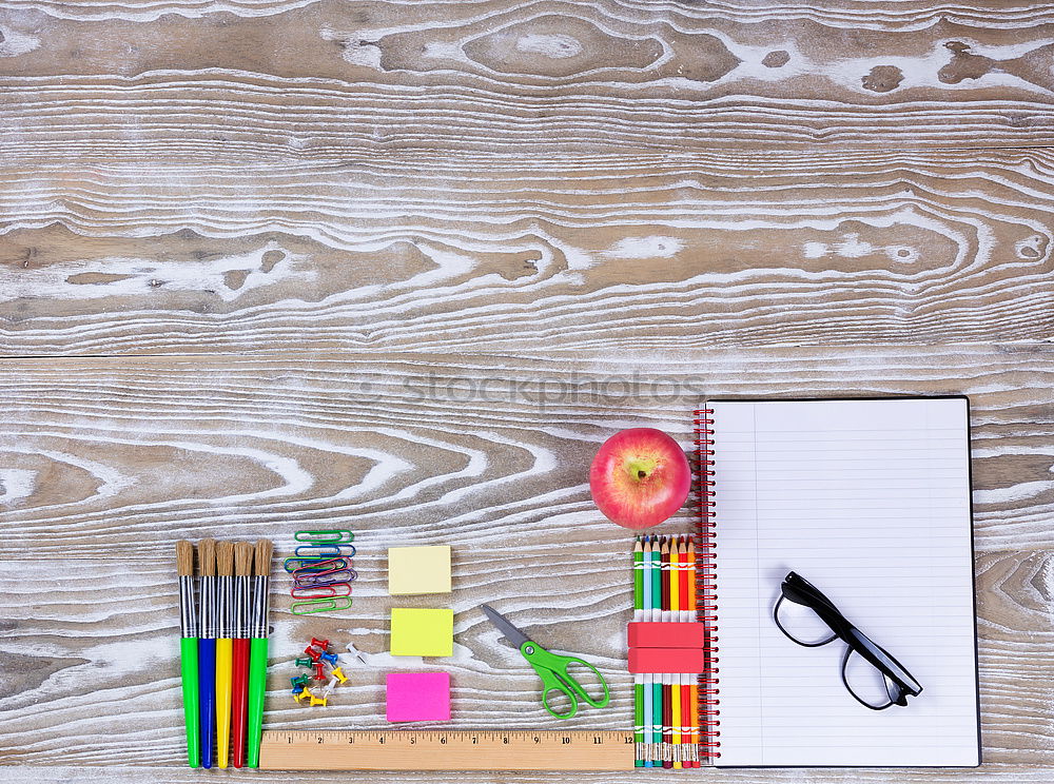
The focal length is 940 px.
### How far away does the colored pencil at 657,678 sit from the point where this was shot? Use cm. Digits only.
76.8

### Now find how far the spiral notebook at 857,555 is from the colored pencil at 657,678. Use cm. Digits only.
19.2

### Estimate depth: the paint brush at 207,646. Use cm. Digits only.
77.1

